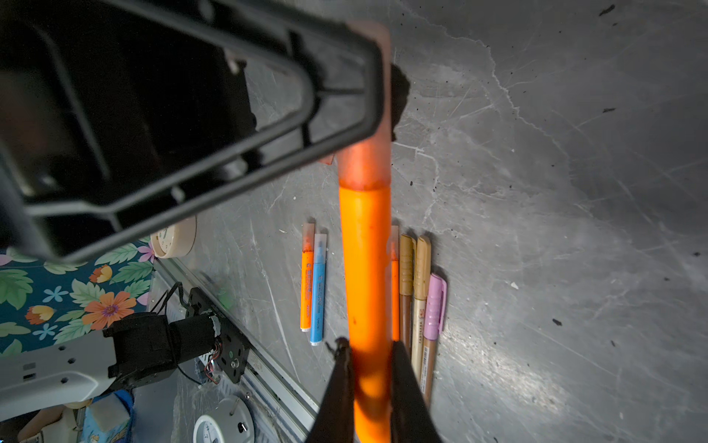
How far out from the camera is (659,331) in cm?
16.6

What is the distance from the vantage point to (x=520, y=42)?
216 mm

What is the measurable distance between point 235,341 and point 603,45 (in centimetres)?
54.9

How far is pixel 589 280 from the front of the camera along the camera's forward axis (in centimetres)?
18.6

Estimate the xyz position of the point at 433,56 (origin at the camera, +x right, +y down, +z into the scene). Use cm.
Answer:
(7.0, -15.3, 25.7)

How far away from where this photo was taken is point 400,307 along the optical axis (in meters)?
0.26

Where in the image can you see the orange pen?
[366,268]

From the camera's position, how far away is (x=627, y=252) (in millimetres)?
176

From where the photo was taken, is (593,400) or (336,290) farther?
(336,290)

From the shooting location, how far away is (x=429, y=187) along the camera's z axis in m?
0.25

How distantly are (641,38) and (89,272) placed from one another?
0.90m

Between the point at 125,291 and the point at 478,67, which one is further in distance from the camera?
the point at 125,291

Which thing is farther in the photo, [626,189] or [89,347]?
[89,347]

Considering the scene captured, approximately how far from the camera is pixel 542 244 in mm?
202

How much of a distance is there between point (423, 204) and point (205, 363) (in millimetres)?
485

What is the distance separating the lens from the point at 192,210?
0.196 ft

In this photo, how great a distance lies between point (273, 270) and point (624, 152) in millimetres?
402

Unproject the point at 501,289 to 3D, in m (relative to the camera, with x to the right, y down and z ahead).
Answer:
(0.119, 0.060, 0.217)
